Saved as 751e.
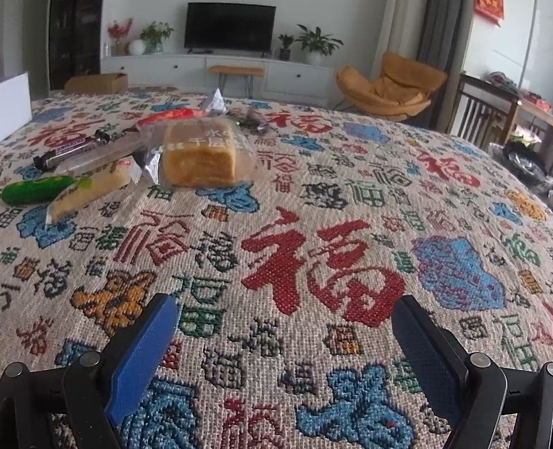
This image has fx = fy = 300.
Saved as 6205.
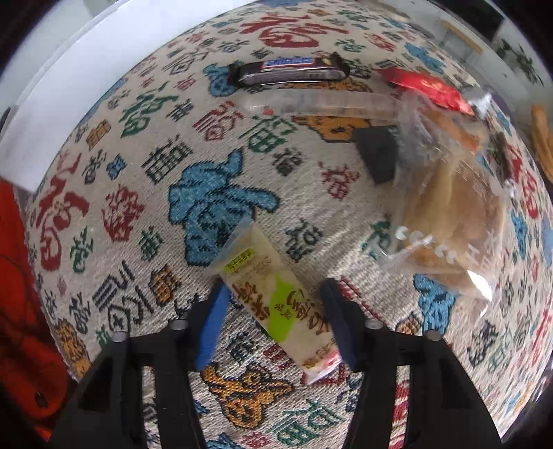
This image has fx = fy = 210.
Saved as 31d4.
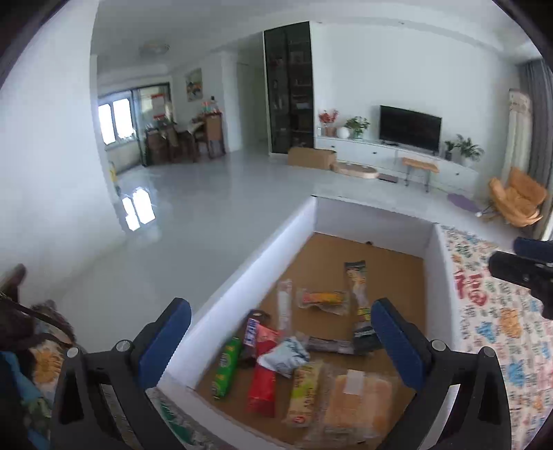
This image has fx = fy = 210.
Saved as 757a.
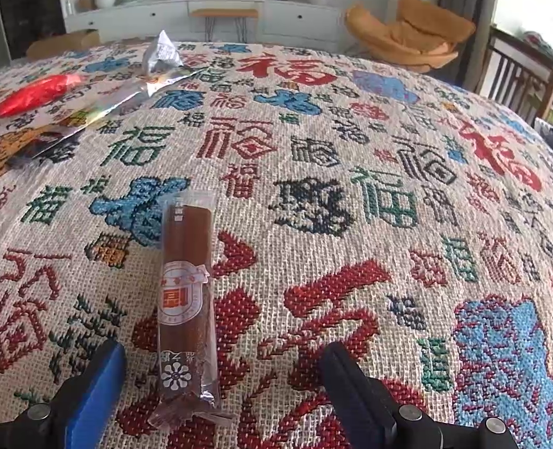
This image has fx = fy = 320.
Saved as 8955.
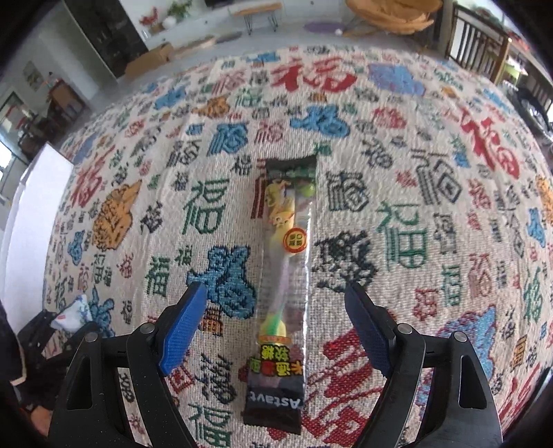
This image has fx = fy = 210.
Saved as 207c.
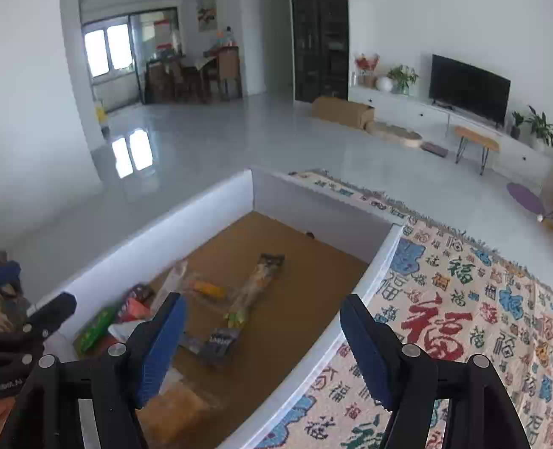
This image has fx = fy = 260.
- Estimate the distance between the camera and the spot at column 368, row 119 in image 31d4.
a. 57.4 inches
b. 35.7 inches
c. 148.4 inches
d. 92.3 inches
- d.
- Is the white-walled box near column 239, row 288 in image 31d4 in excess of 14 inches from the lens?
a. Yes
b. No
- b.
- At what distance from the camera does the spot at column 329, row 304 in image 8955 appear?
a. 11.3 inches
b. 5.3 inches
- b.
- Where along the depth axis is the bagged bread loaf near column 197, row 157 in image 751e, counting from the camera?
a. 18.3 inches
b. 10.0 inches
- b.
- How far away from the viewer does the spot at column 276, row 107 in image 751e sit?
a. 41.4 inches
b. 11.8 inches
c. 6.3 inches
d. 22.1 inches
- d.
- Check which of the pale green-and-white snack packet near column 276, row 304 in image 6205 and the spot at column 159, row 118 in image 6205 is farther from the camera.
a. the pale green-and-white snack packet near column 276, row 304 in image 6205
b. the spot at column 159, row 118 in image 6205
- b.
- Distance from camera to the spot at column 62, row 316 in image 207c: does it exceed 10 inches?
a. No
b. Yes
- a.
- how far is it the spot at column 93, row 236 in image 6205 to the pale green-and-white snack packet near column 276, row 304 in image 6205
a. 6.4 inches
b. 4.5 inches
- a.
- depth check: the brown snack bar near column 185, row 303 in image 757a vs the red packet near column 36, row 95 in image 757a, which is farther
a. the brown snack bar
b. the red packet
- b.
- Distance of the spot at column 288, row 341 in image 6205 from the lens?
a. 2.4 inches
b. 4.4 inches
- b.
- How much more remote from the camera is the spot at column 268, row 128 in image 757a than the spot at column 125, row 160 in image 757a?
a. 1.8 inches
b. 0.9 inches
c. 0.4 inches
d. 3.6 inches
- a.
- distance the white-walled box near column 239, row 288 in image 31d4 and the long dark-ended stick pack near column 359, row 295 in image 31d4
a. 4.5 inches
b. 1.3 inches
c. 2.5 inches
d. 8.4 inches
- d.
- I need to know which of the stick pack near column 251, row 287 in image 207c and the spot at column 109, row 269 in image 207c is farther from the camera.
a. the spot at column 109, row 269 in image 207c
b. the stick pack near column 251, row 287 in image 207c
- b.
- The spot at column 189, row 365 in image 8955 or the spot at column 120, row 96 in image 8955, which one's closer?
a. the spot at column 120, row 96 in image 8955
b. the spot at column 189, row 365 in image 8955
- b.
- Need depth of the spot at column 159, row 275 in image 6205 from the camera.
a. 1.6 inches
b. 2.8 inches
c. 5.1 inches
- c.
